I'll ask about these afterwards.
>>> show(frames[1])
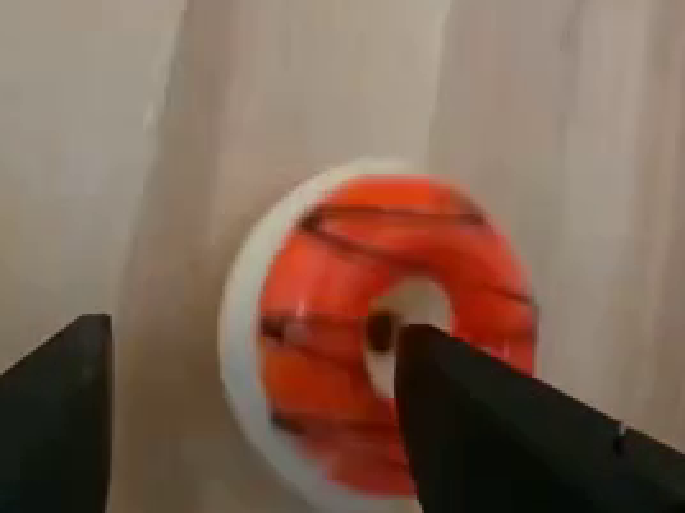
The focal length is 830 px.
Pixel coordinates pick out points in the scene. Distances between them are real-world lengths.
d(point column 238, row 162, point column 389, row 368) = 4 cm
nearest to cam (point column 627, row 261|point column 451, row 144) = point column 451, row 144
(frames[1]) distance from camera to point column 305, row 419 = 12 cm
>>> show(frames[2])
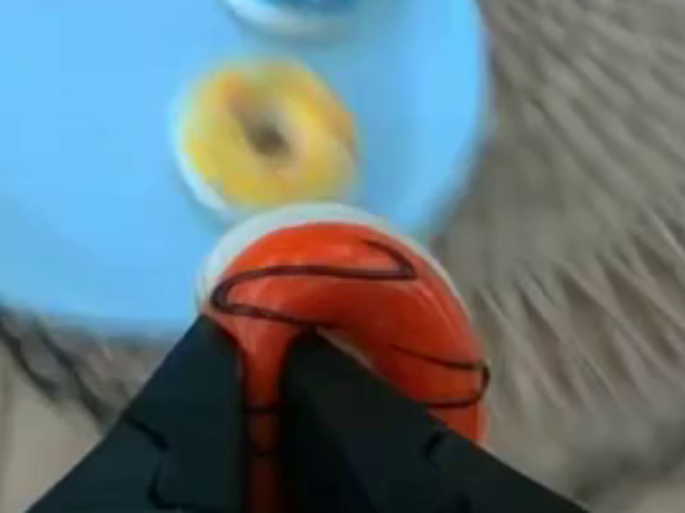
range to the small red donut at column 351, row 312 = 10 cm
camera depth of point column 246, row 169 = 22 cm
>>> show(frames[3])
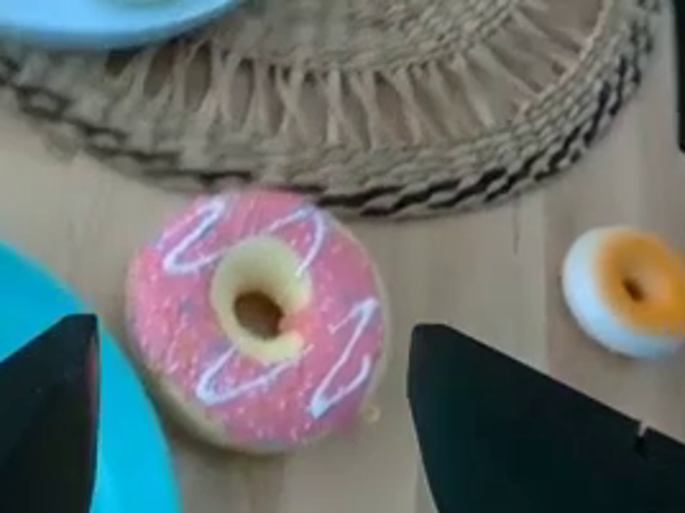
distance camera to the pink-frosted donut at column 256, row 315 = 27 cm
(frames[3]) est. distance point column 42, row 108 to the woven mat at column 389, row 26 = 15 cm
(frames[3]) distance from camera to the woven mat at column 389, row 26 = 35 cm
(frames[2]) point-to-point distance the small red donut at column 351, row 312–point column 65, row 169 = 14 cm
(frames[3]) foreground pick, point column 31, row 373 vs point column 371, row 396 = point column 31, row 373
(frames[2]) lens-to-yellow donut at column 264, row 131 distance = 22 cm
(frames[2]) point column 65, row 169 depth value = 22 cm
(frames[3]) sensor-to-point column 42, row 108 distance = 28 cm
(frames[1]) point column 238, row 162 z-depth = 14 cm
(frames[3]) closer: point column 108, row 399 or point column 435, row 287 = point column 108, row 399
